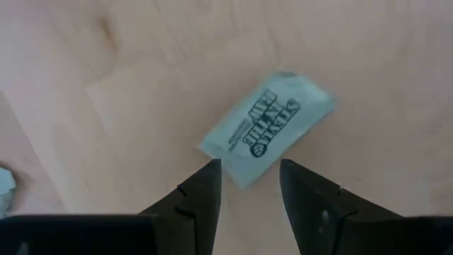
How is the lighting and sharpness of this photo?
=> Dim and somewhat blurry.
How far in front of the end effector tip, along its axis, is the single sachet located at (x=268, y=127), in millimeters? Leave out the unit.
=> 15
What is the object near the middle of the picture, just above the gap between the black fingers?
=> It is a small, pale blue-green packet with dark printing on it.
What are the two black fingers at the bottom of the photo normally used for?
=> They are used to grip and pick up objects.
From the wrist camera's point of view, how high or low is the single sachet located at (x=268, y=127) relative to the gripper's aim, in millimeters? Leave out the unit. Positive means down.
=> -15
